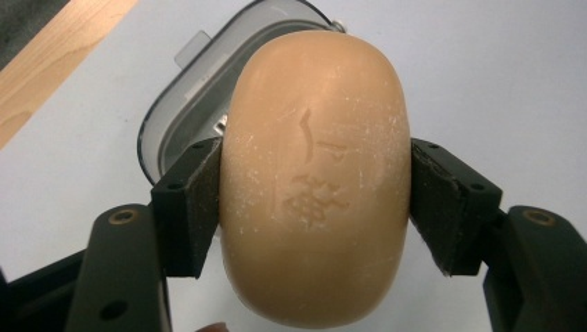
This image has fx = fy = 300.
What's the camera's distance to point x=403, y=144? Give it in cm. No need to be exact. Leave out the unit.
9

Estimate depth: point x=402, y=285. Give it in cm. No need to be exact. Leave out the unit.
19

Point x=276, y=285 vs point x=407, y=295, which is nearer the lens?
point x=276, y=285

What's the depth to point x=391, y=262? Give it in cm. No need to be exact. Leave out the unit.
9

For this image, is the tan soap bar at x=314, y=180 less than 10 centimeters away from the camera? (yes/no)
yes

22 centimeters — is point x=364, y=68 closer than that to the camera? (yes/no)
yes

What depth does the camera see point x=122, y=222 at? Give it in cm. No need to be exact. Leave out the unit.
7

